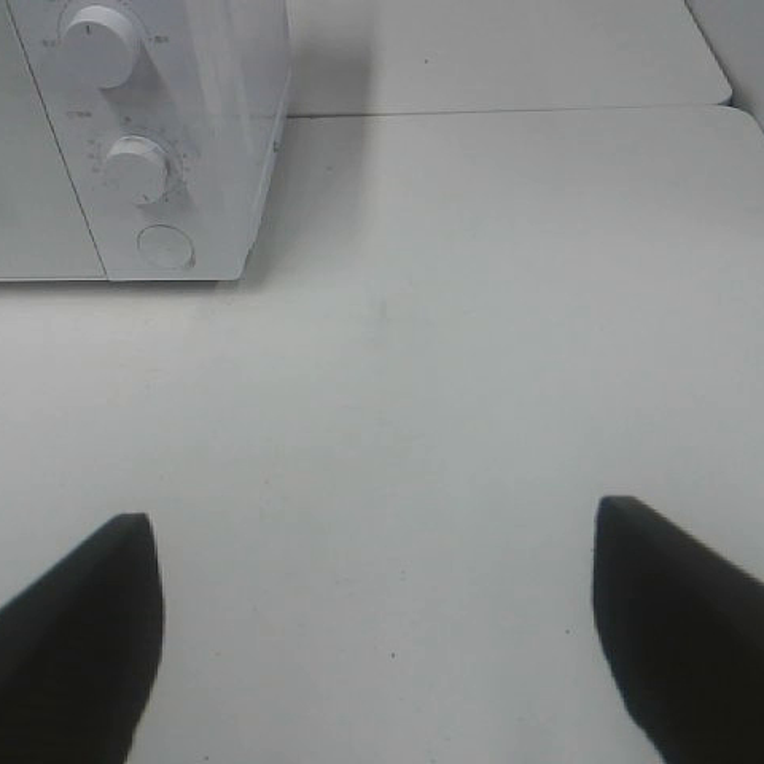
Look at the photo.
- distance, fingertips to the microwave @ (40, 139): 17 inches
- the knob @ (101, 43) distance (gripper tips): 15 inches
